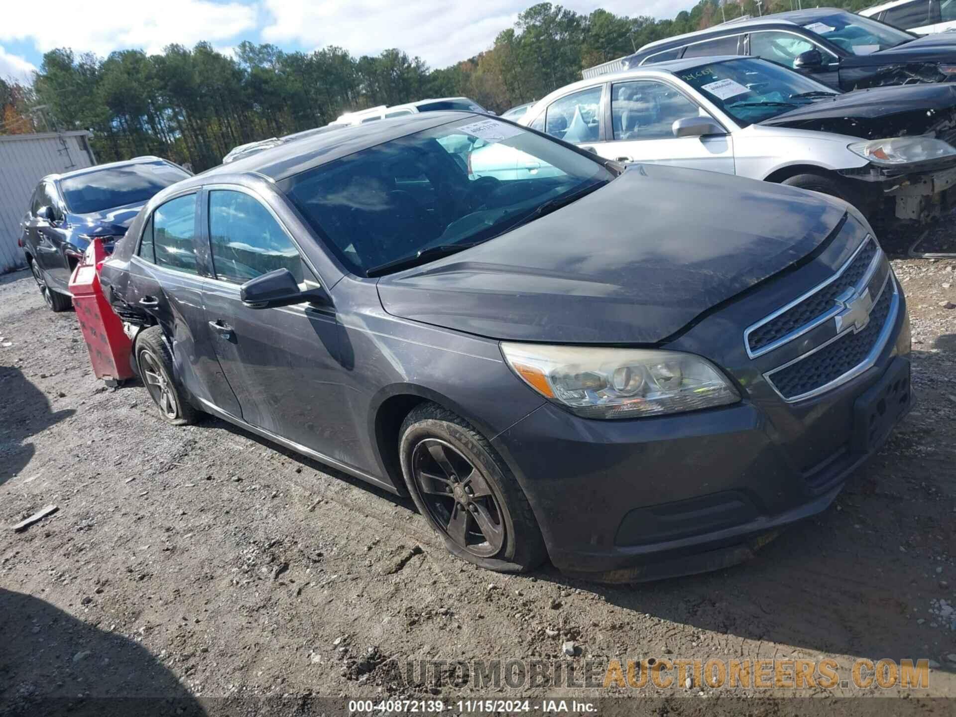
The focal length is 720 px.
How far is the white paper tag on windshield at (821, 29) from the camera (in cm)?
844.5
